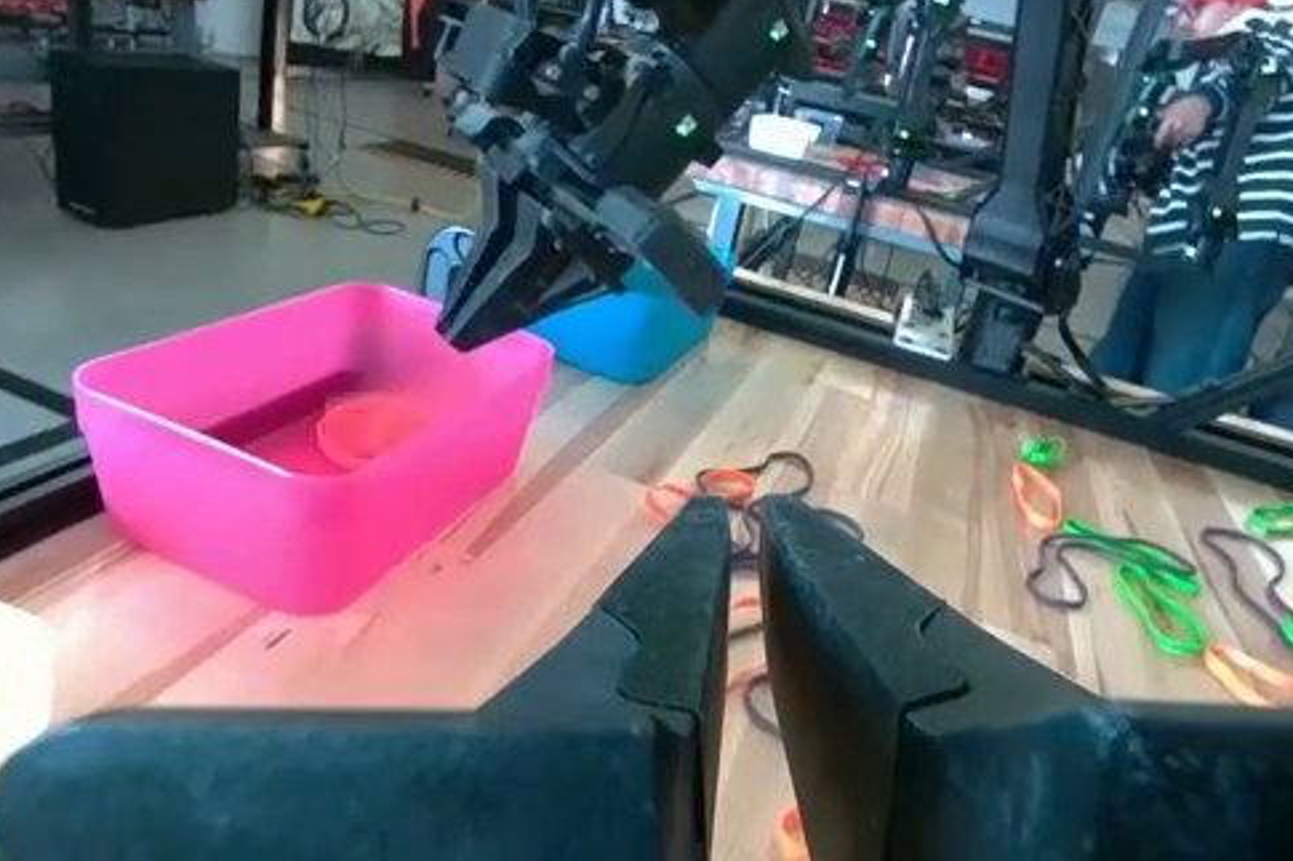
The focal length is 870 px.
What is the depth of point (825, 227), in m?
1.79
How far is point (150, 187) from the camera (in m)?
3.11
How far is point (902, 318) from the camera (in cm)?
80.8
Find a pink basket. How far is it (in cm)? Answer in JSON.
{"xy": [230, 497], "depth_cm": 30.3}
